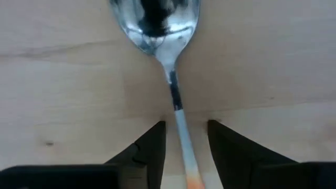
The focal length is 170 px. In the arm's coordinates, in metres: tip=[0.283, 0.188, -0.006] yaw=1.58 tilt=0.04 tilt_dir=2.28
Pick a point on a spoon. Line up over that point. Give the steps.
Spoon: pixel (166, 58)
Where the gripper would land: (184, 125)
Gap right in the image ≈ -0.012 m
Gap up in the image ≈ 0.043 m
Image right, in the arm's axes = (cos(yaw), sin(yaw)) = (cos(1.58), sin(1.58)) = (-0.009, 1.000)
Image up, in the arm's axes = (-sin(yaw), cos(yaw)) = (-1.000, -0.009)
Move = gap right * image right + gap up * image up = -0.012 * (-0.009, 1.000) + 0.043 * (-1.000, -0.009) = (-0.043, -0.012) m
New position = tip + move = (0.283, 0.188) + (-0.043, -0.012) = (0.240, 0.176) m
Length of the move = sqrt((-0.043)^2 + (-0.012)^2) = 0.045 m
Lined up to begin with (within 0.02 m)? 0.045 >= 0.02, so no
